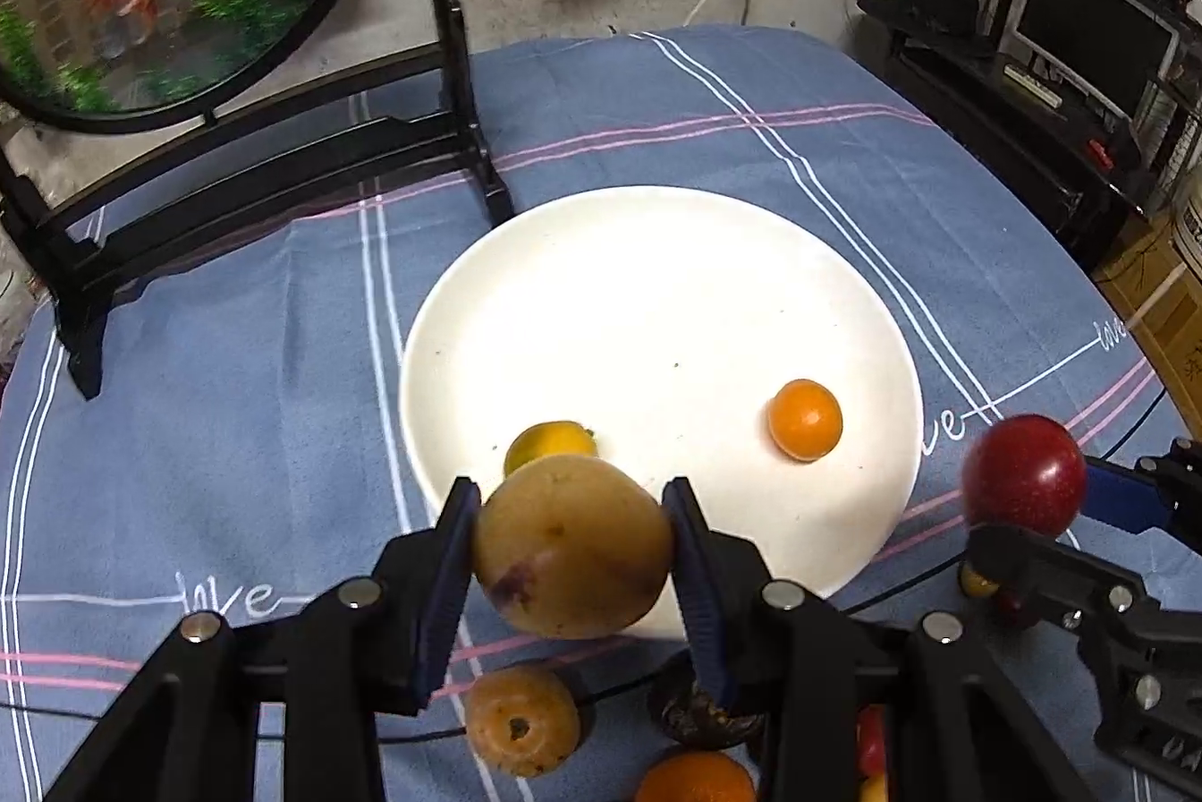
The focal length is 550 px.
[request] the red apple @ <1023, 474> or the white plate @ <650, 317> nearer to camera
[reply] The red apple
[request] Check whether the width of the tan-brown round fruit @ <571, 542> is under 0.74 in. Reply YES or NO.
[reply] NO
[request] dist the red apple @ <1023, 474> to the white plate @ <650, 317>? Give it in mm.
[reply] 218 mm
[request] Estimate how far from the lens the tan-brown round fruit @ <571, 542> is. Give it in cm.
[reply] 9.5 cm
